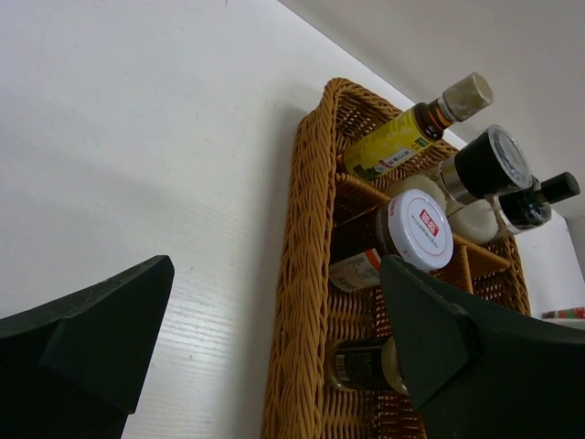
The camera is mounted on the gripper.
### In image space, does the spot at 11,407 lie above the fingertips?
No.

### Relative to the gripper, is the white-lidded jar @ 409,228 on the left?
No.

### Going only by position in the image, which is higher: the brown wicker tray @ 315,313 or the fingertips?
The fingertips.

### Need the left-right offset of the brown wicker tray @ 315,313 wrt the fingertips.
Right 2.4 cm.

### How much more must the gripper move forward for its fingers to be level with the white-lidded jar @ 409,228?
Approximately 7.3 cm.

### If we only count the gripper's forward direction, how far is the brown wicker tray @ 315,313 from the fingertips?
Approximately 1.9 cm.

